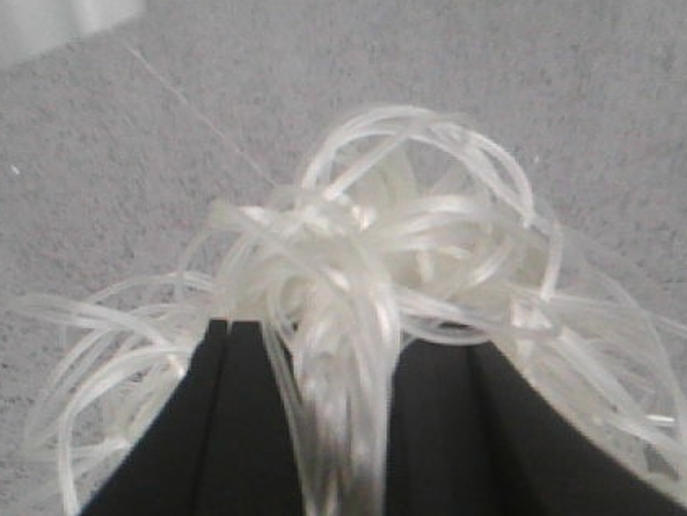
the point at (x=206, y=43) camera distance: 0.488 meters
which farther the point at (x=523, y=361) or the point at (x=364, y=469): The point at (x=523, y=361)
which nearer the point at (x=345, y=351) or the point at (x=123, y=142): The point at (x=345, y=351)
